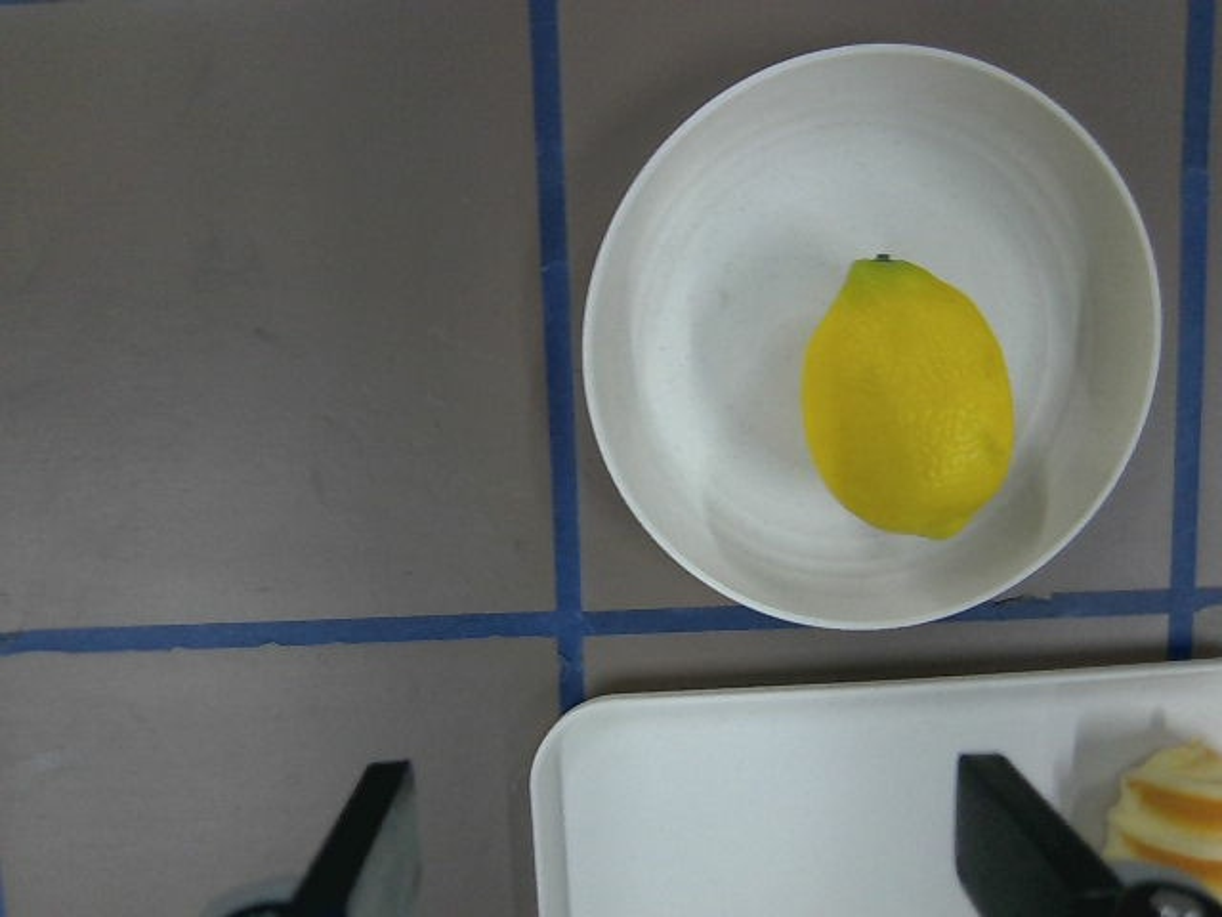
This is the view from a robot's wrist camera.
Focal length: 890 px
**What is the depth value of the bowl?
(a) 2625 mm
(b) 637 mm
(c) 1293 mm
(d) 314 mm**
(d) 314 mm

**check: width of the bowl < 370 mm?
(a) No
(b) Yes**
(b) Yes

